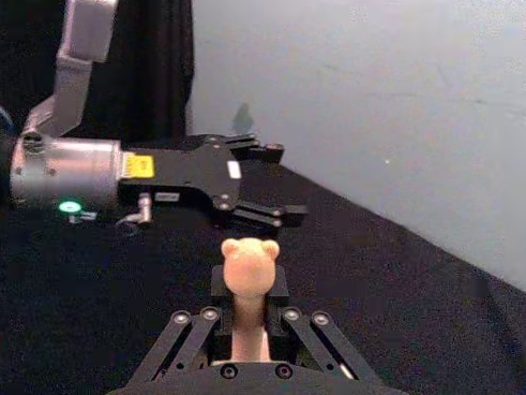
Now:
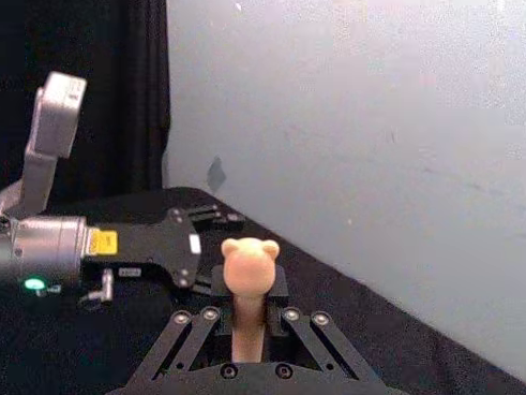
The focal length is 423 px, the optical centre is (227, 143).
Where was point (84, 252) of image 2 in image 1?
[119, 175]
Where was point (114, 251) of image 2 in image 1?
[150, 175]
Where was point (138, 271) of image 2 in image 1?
[176, 195]
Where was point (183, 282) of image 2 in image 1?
[224, 206]
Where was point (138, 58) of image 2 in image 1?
[160, 0]
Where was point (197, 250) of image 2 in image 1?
[237, 176]
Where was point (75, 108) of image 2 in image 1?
[111, 4]
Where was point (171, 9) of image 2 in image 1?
out of view
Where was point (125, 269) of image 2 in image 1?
[163, 194]
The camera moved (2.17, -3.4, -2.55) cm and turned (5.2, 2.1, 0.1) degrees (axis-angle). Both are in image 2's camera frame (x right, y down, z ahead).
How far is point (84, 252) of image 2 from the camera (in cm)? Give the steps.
In image 1: (119, 175)
Lens distortion: small
Corrected for the turn = (119, 175) rotated by (-5.2, -2.1, -0.1) degrees = (101, 215)
Parallax in y = 215 - 252 = -37 px
Pixels from centre = 215 - 143 = 72 px
Depth = (focal length * move down - pixels from centre * move ahead) / parallax = (423 * (-3.4) - 72 * (-2.55)) / (-37) = (-1438.2 - (-183.6)) / (-37) = -1254.6 / (-37) = 33.9 cm
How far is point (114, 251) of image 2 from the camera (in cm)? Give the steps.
In image 1: (150, 175)
Lens distortion: small
Corrected for the turn = (150, 175) rotated by (-5.2, -2.1, -0.1) degrees = (133, 215)
Parallax in y = 215 - 251 = -36 px
Pixels from centre = 215 - 143 = 72 px
Depth = (focal length * move down - pixels from centre * move ahead) / parallax = (423 * (-3.4) - 72 * (-2.55)) / (-36) = (-1438.2 - (-183.6)) / (-36) = -1254.6 / (-36) = 34.8 cm
